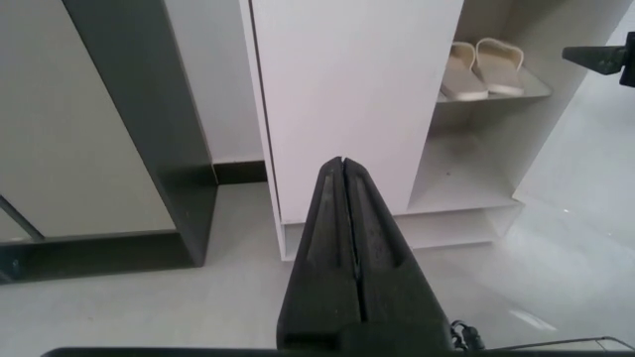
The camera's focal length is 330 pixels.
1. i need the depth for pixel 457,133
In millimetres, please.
Roughly 842 mm.
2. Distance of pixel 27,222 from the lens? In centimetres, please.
Roughly 60 cm.
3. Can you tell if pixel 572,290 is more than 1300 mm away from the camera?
No.
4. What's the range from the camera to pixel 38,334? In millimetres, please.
Roughly 656 mm.
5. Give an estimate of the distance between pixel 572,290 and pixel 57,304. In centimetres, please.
Roughly 114 cm.
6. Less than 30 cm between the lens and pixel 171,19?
No.
